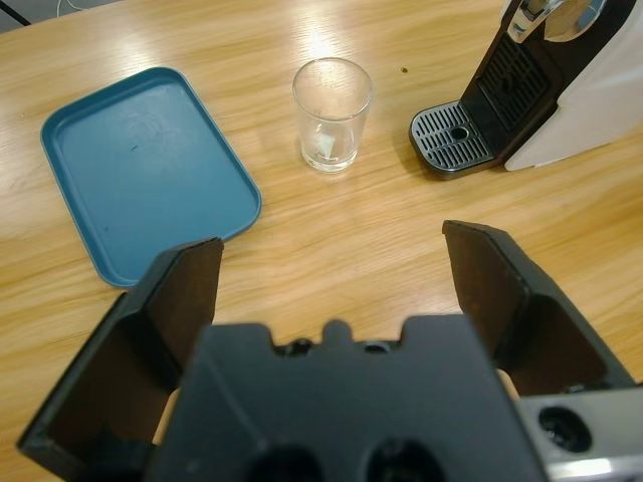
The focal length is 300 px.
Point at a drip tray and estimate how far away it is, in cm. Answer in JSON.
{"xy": [447, 140], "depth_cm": 32.6}
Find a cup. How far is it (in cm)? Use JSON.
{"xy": [332, 85], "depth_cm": 30.0}
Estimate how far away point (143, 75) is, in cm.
34.6
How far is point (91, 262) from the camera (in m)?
0.282
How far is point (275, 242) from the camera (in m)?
0.309
